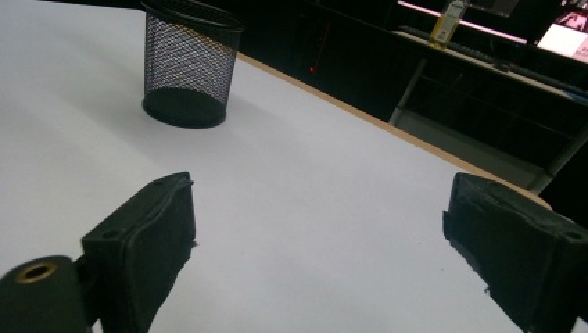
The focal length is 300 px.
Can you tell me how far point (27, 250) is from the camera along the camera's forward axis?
14.9 centimetres

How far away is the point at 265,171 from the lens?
0.872 feet

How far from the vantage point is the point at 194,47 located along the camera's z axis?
0.827 ft

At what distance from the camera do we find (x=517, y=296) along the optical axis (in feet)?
0.225

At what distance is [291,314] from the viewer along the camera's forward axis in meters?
0.160

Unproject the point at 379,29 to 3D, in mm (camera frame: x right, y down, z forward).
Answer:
(307, -488, 1074)

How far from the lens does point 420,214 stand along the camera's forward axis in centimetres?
27.9

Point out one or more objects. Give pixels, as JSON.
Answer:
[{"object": "mesh cup", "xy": [189, 72]}]

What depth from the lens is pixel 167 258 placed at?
0.243 feet

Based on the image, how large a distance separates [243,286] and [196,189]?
8.6cm

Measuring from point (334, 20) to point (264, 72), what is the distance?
770 mm

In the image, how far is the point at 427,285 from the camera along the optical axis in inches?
8.10

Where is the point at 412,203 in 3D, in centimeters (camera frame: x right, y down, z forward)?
(11.5, 3.6, 29.1)

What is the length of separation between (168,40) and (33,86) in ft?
0.455

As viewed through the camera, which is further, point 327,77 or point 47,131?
point 327,77

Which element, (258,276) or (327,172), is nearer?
(258,276)

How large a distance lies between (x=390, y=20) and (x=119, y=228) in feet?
5.529

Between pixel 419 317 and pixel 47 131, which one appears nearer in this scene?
pixel 419 317
